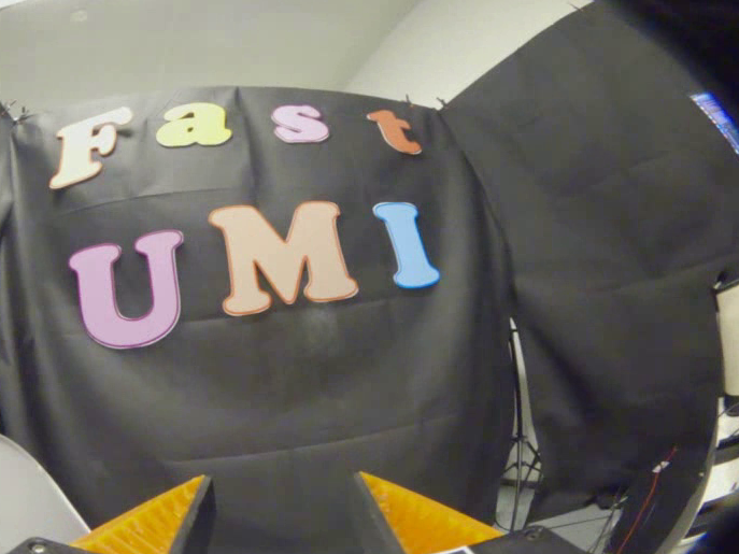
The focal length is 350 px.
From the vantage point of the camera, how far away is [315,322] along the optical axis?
2.540 feet

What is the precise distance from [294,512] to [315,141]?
3.818ft

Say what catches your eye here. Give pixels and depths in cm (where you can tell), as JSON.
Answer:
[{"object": "thin tripod", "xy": [522, 432], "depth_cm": 100.3}, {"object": "black cloth wall", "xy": [276, 400], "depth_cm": 67.3}, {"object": "lid", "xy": [1, 492]}]

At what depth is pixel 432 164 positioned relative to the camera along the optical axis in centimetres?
119.6

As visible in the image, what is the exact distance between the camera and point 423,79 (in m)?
1.71

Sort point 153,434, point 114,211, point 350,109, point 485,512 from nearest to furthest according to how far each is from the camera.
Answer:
point 153,434
point 114,211
point 485,512
point 350,109

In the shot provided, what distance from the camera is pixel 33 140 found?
65.9 centimetres

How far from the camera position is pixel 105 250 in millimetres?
647

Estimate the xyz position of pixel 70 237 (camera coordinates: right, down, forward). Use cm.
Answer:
(-72.2, -15.0, 62.0)

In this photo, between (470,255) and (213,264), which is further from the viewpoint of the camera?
(470,255)

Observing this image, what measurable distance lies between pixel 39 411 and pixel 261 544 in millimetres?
645

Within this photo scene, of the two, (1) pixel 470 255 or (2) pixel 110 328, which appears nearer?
(2) pixel 110 328

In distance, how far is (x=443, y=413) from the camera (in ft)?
2.68

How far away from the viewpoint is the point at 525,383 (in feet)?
3.56

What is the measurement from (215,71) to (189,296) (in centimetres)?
222.2

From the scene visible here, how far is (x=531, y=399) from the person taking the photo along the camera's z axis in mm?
1043

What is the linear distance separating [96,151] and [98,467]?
3.329 ft

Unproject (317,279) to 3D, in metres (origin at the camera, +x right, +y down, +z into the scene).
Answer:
(-0.121, 0.005, 0.813)
